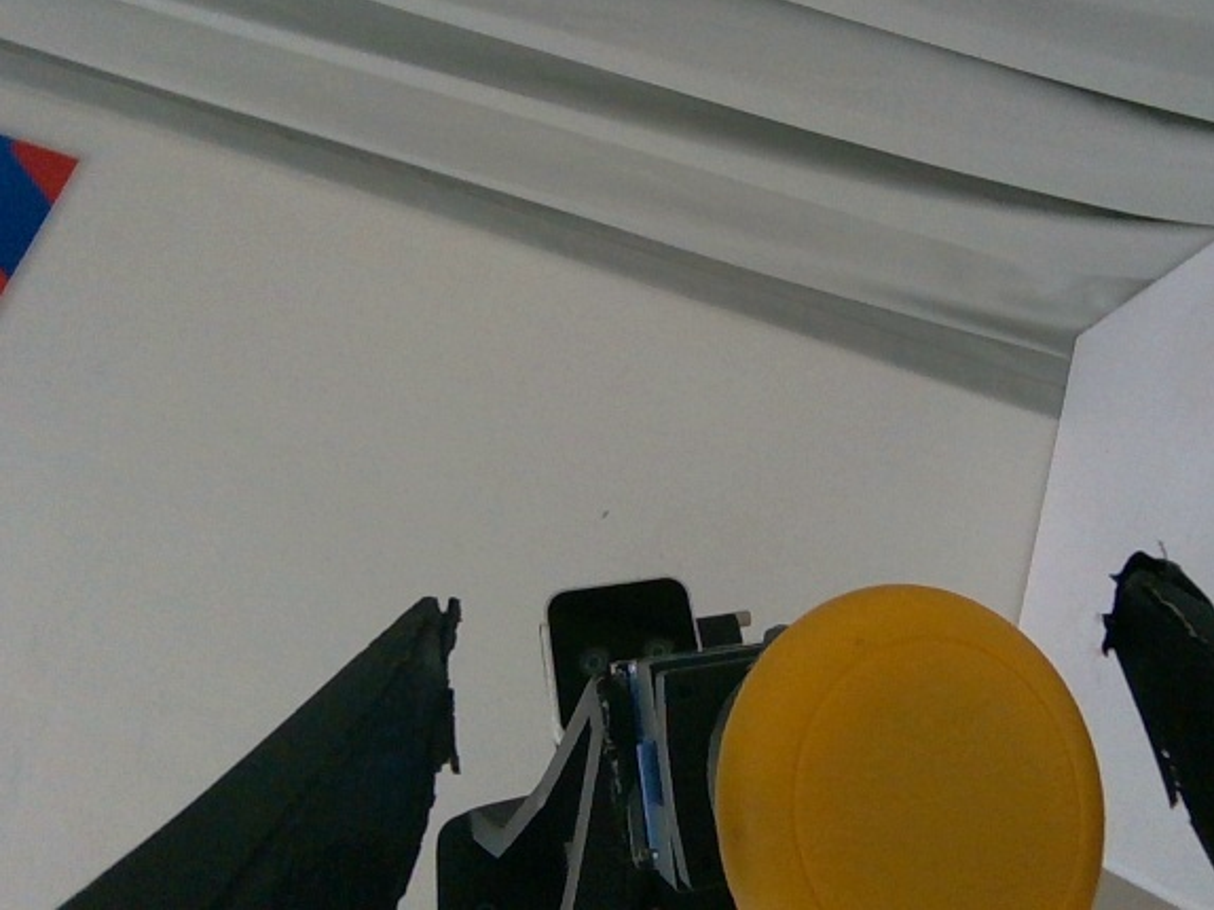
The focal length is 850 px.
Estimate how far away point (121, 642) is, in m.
0.784
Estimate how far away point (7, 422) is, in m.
0.828
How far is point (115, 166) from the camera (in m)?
0.890
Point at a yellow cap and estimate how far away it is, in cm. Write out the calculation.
Location: (910, 767)
Edge pixels: (722, 748), (1092, 748)
Apparent span = 1092 - 722 = 370 px
Physical span ≈ 3.3 cm
Depth = focal length × physical span / apparent span = 850 × 3.3 / 370 = 7.6 cm
